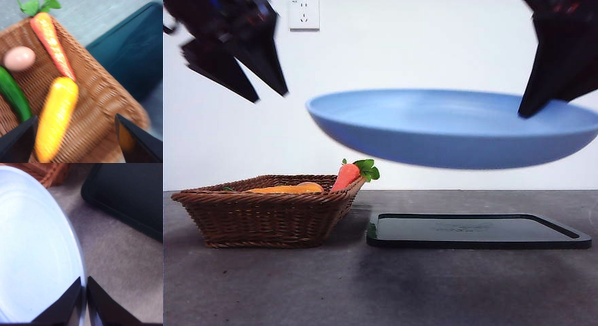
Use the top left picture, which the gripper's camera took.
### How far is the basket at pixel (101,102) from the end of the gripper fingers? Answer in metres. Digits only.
0.176

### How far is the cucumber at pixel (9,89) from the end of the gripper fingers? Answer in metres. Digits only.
0.197

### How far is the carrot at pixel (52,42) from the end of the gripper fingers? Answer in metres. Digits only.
0.203

